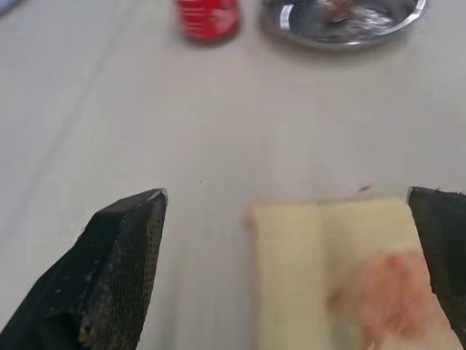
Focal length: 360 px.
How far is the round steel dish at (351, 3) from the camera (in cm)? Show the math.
Real span ≈ 14.1 cm
Edges: (260, 7), (425, 0)
Span in pixels = sqrt((425 - 260)^2 + (7 - 0)^2) = 165 px
Depth = focal length * real span / span in pixels = 360 * 14.1 / 165 = 30.8 cm
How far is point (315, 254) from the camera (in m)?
0.189
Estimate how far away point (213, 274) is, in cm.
19.4
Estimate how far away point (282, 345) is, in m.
0.168
